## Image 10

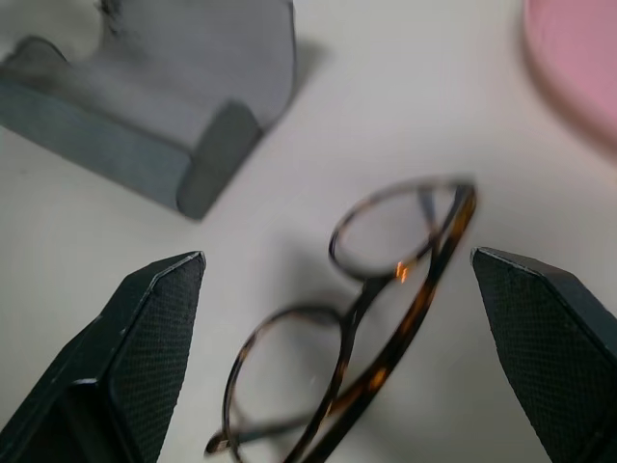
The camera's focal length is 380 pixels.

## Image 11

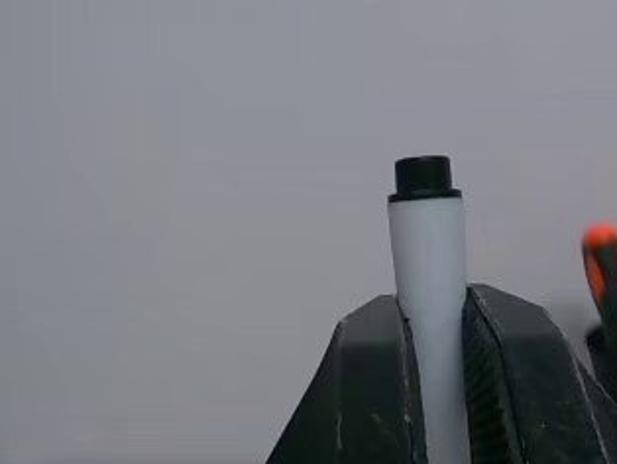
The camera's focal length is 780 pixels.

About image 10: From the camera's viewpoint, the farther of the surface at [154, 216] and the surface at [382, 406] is the surface at [154, 216].
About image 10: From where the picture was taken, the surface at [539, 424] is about 7.2 centimeters away.
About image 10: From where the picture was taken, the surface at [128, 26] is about 24.6 centimeters away.
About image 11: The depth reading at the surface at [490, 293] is 9.1 centimeters.
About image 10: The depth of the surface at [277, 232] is 16.2 centimeters.
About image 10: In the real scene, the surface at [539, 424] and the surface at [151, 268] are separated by 8.3 centimeters, point to point.
